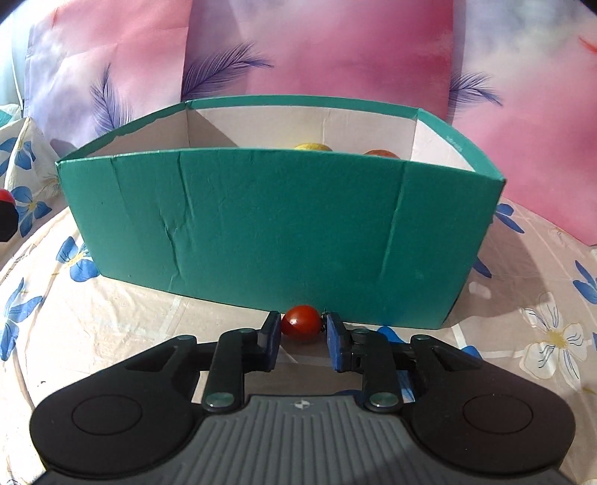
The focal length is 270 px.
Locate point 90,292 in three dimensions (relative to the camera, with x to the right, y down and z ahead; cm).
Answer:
(-18.1, 3.4, 18.6)

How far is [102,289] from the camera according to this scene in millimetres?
190

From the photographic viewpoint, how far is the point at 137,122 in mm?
221

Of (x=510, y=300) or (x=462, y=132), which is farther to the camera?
(x=462, y=132)

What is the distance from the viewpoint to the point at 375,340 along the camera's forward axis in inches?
3.47

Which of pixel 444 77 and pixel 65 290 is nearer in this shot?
pixel 65 290

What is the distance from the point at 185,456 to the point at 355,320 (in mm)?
147

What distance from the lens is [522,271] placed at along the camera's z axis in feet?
0.70

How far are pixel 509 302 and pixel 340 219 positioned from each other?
0.581 feet

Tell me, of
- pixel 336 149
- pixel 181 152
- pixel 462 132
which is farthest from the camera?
pixel 462 132

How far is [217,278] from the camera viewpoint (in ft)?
0.55

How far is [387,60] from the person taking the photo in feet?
1.04

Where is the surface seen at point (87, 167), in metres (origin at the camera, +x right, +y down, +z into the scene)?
(-0.134, -0.053, 0.130)

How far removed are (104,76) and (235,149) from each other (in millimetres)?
419

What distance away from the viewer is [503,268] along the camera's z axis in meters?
0.22

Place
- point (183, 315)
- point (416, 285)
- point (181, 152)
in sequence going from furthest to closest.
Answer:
1. point (183, 315)
2. point (416, 285)
3. point (181, 152)

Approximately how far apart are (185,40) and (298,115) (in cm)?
21.8

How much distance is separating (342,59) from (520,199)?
0.34 m

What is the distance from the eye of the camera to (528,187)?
31.3cm

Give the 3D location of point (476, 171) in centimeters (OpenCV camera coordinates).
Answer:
(10.8, -5.0, 14.2)

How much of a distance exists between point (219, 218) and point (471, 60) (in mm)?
443

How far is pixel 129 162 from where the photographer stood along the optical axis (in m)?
0.12

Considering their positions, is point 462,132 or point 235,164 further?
point 462,132
